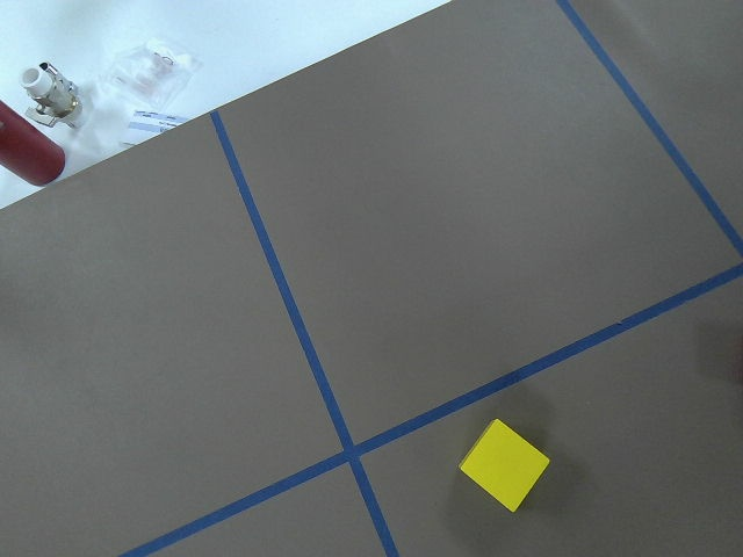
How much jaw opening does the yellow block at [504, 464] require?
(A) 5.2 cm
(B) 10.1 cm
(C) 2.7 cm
A
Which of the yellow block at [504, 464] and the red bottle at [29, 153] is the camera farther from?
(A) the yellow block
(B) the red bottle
B
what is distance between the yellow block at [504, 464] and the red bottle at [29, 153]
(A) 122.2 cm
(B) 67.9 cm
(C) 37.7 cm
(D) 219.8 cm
B
